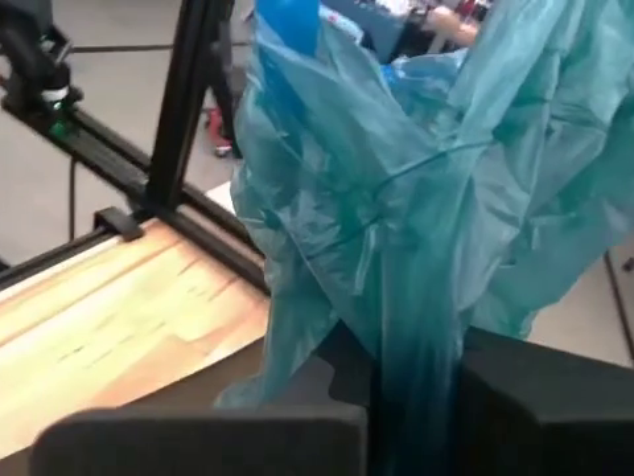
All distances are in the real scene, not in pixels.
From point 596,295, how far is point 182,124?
2.981 meters

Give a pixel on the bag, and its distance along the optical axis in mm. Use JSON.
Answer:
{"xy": [460, 172], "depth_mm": 76}

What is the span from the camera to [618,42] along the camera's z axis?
8.4 centimetres

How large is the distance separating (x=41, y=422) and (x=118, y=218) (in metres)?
0.251

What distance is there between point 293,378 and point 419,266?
3.0 centimetres

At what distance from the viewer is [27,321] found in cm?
39.1

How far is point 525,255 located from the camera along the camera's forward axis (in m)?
0.095

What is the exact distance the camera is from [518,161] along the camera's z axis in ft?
0.267

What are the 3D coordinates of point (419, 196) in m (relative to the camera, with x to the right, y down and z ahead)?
(0.019, -0.008, 0.078)

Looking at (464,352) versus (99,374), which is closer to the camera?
(464,352)

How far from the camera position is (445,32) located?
93.33 inches

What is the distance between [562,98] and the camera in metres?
0.085

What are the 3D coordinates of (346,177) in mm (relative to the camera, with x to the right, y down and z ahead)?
(6, -12, 86)

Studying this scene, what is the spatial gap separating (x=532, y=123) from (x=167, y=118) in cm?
46.5

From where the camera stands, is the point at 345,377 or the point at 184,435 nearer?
the point at 184,435

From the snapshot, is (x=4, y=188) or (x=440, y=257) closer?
(x=440, y=257)

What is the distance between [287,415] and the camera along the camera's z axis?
3.5 centimetres

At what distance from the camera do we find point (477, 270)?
0.251 ft
